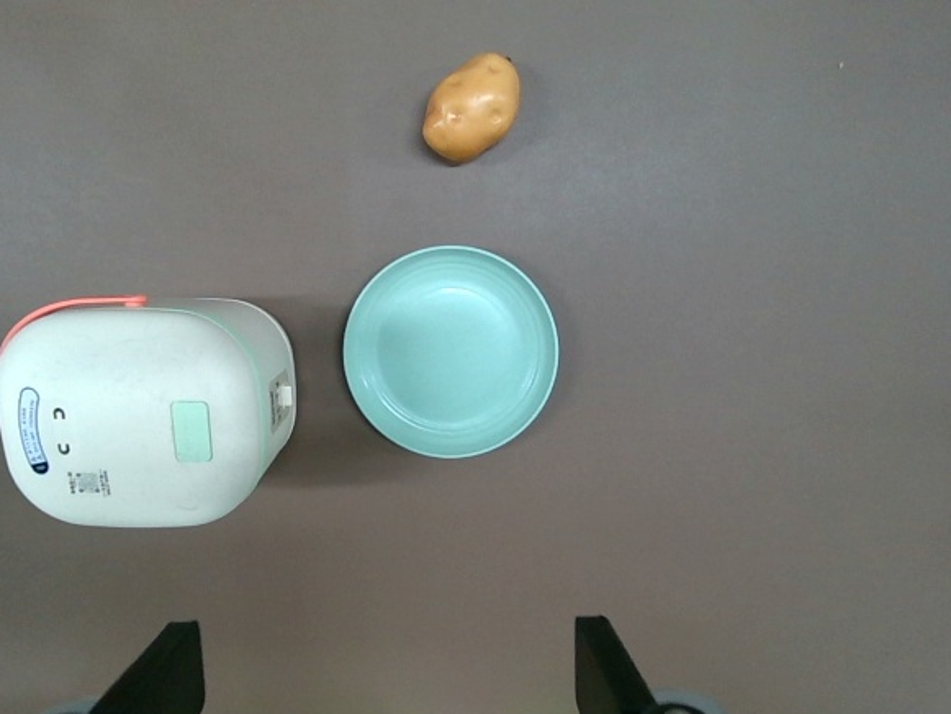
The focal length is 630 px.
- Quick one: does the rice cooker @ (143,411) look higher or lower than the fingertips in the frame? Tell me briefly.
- In the frame, the rice cooker @ (143,411) appears higher than the fingertips.
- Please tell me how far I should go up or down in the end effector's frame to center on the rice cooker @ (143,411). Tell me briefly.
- About 0.4 cm up.
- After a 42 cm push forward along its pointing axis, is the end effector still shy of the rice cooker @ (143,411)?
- No
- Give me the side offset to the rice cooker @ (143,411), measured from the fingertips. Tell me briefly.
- Looks like 19.5 cm left.
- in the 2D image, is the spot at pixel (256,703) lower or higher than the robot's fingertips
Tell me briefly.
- The spot at pixel (256,703) is lower in the 2D image.
